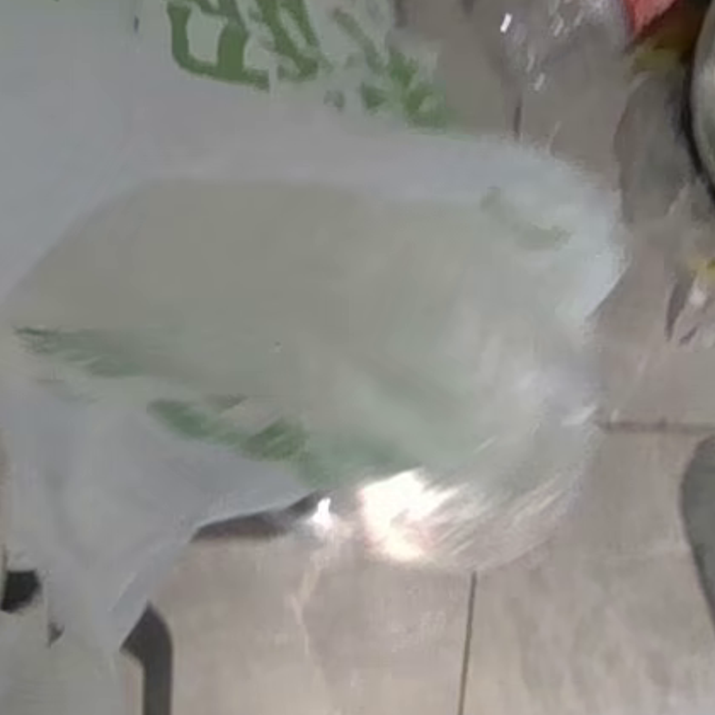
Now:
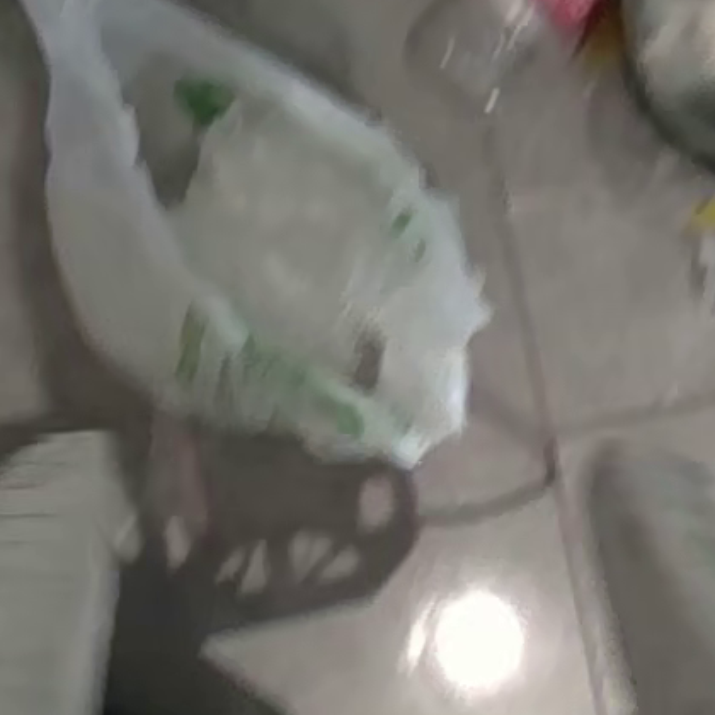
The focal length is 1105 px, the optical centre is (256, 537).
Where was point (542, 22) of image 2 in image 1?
[614, 10]
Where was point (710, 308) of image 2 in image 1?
[676, 342]
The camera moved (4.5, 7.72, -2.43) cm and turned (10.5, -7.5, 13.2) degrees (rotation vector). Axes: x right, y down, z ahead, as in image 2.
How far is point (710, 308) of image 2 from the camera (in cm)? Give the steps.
Match in image 1: (676, 342)
Lens distortion: small
Without the rotation = (676, 342) rotated by (-10.5, 7.5, -13.2) degrees = (802, 429)
Shift in y = 429 − 308 = 121 px
Pixels from centre = 429 − 537 = -108 px
Depth = (focal length × move down − pixels from centre × move ahead) ÷ shift = (1105 × 7.72 − (-108) × (-2.43)) ÷ 121 = (8530.6 − 262.44) ÷ 121 = 8268.16 ÷ 121 = 68.3 cm
